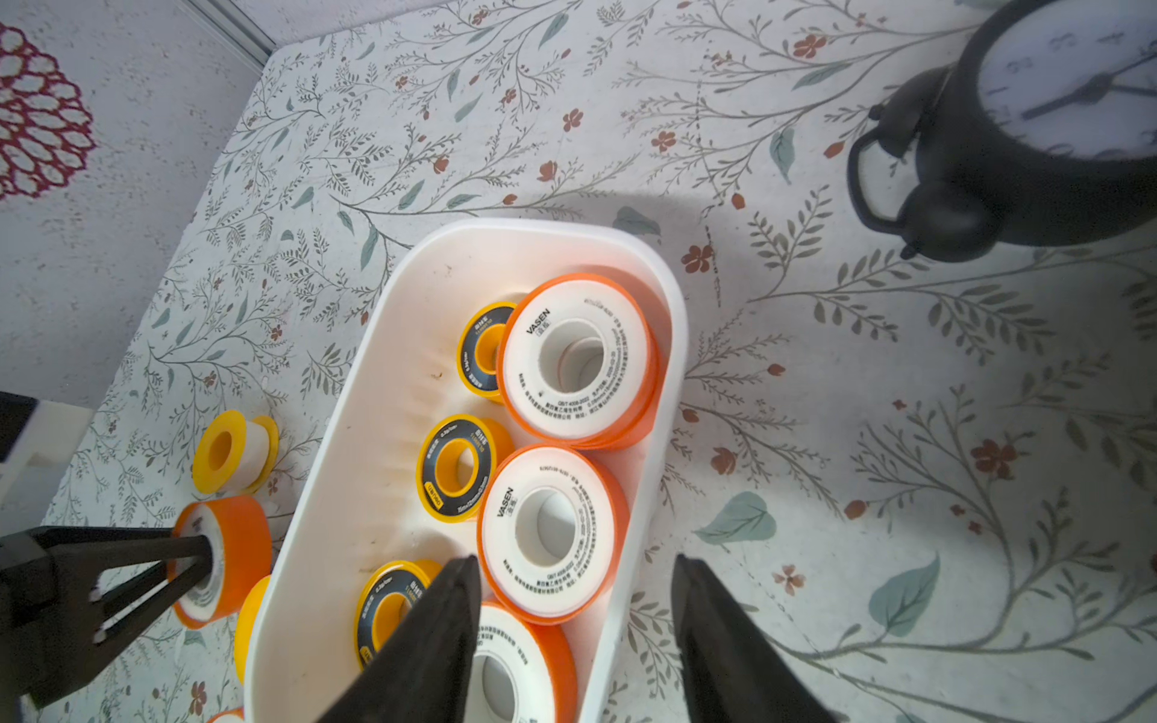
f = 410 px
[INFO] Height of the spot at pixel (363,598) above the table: 2.2 cm
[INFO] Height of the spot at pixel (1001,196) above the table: 2.2 cm
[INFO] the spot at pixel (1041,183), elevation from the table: 3.0 cm
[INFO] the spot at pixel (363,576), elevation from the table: 2.2 cm
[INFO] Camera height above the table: 20.7 cm
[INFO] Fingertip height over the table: 10.9 cm
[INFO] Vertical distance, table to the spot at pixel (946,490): 0.0 cm
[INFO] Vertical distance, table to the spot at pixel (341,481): 5.3 cm
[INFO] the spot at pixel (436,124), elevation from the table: 0.0 cm
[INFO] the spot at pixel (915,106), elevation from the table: 2.0 cm
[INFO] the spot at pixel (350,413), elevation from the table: 6.1 cm
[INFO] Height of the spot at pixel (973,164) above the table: 2.8 cm
